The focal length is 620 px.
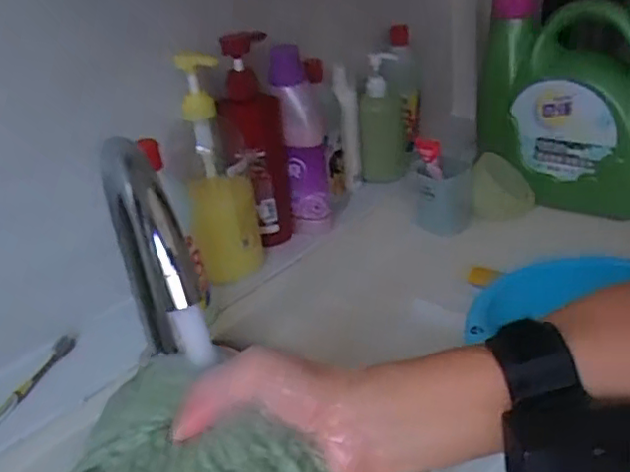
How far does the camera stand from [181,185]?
2.289ft

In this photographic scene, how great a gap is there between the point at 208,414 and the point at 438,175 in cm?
61.3

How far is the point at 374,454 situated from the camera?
0.312 metres

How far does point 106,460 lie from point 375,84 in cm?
69.3

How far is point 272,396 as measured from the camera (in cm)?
31.0

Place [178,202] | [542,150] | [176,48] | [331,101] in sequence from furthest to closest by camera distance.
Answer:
[542,150] → [331,101] → [178,202] → [176,48]

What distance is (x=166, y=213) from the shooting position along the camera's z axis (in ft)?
1.107

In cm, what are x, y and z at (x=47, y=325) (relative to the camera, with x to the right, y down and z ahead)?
(-28.3, 9.4, 65.7)

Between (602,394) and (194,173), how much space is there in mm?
491

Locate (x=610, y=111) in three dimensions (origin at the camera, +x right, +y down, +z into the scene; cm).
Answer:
(38.4, -16.3, 80.7)

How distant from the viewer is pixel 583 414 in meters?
0.289

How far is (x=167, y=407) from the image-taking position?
1.040 ft

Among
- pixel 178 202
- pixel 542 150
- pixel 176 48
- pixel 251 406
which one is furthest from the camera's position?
pixel 542 150

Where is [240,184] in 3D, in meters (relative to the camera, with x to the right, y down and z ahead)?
(-0.085, -0.059, 0.713)

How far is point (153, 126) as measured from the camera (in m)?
0.674

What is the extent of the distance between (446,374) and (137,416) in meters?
0.159

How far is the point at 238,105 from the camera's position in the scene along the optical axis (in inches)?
27.84

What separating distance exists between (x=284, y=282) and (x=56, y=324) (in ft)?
0.817

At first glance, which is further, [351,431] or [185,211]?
[185,211]

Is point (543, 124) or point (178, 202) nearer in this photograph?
point (178, 202)

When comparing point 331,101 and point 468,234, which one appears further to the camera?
point 468,234

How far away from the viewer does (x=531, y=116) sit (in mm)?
876

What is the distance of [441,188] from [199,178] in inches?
13.85
